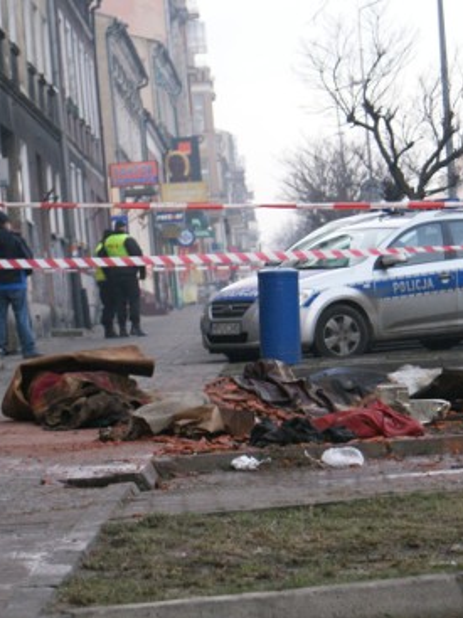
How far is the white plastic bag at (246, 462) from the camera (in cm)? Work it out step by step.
Edges: (229, 462), (262, 462)
Real size ~ 20.4 cm
Apparent size = 262 - 229 = 33 px
Focal length ~ 1740 px
Depth = focal length * real size / apparent size = 1740 * 20.4 / 33 = 1075.6 cm
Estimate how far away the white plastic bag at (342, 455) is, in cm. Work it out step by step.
Edges: (320, 458), (363, 455)
Real size ~ 27.1 cm
Apparent size = sqrt((363 - 320)**2 + (458 - 455)**2) = 43 px
Depth = focal length * real size / apparent size = 1740 * 27.1 / 43 = 1096.6 cm
